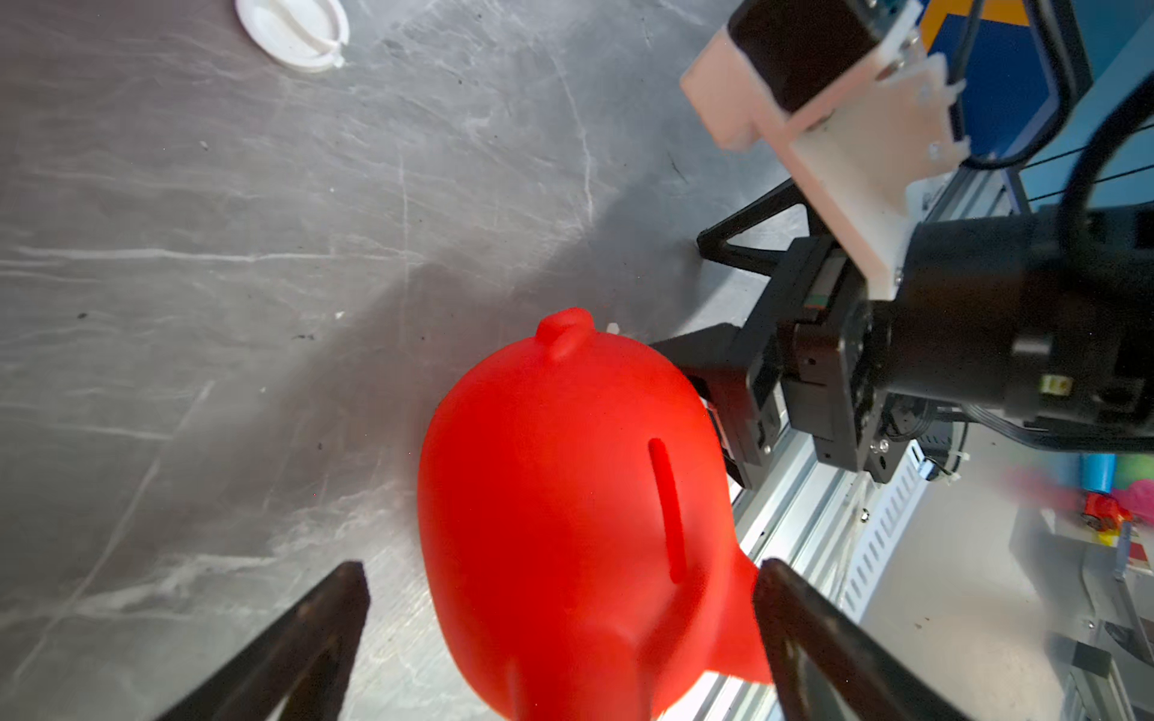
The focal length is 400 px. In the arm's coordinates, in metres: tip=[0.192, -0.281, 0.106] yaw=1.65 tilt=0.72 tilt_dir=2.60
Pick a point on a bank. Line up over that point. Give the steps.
Bank: at (562, 498)
Where the gripper would land: (564, 582)
Gap right in the picture ≈ -0.002 m
Gap up in the picture ≈ 0.018 m
Picture right, in the arm's axes = (cos(yaw), sin(yaw)) = (cos(1.65), sin(1.65)) = (-0.079, 0.997)
Picture up, in the arm's axes = (-sin(yaw), cos(yaw)) = (-0.997, -0.079)
Move = gap right × picture right + gap up × picture up = -0.002 × (-0.079, 0.997) + 0.018 × (-0.997, -0.079) = (-0.018, -0.003) m
Target = tip + move = (0.192, -0.281) + (-0.018, -0.003) = (0.174, -0.284) m
Length of the move = √((-0.018)² + (-0.003)²) = 0.018 m
Lined up before the move (within 0.02 m)? 0.018 < 0.02, so yes
